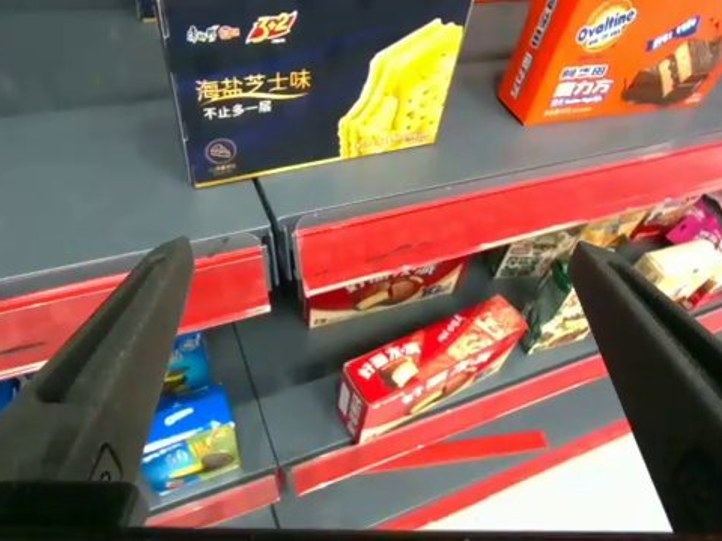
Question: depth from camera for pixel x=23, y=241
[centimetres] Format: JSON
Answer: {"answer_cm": 23}

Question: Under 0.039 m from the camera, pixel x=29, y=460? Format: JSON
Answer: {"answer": false}

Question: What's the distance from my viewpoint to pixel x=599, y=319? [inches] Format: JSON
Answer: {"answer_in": 4}

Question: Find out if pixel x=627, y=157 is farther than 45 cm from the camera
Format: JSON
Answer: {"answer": false}

